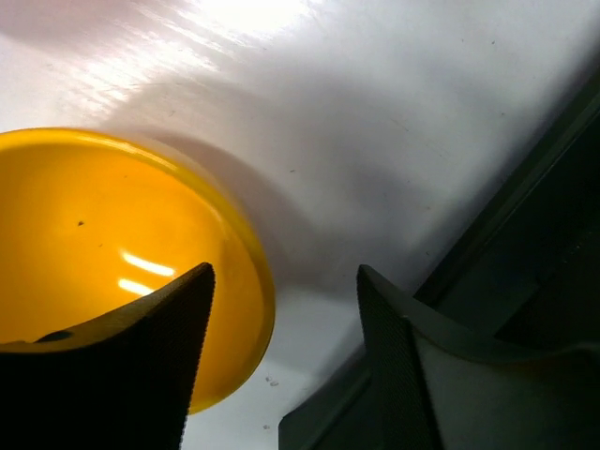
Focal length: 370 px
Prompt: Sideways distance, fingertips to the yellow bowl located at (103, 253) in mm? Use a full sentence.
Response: The left/right displacement of the yellow bowl located at (103, 253) relative to the tool tip is 79 mm to the left.

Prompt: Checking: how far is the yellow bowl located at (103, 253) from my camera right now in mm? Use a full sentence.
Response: The range from the camera to the yellow bowl located at (103, 253) is 158 mm.

